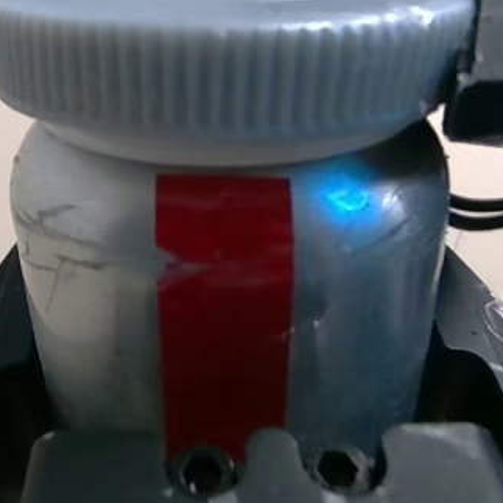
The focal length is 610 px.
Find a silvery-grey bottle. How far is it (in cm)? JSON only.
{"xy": [215, 263], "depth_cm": 6.2}
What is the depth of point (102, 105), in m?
0.062
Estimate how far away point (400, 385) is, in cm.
7.6
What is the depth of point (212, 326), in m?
0.064
